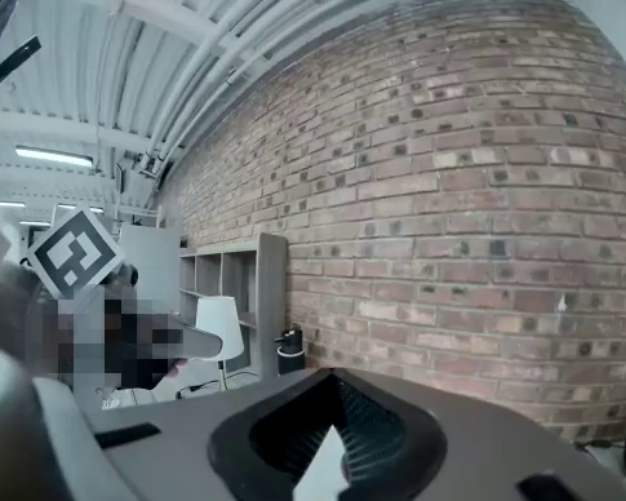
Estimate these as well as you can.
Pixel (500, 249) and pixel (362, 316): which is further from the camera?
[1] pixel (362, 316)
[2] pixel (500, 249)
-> 1
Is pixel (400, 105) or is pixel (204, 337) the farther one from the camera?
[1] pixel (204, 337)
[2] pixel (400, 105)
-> 2
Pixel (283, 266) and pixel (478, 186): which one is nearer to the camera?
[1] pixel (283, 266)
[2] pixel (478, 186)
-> 2
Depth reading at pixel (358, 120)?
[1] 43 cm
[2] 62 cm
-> 2
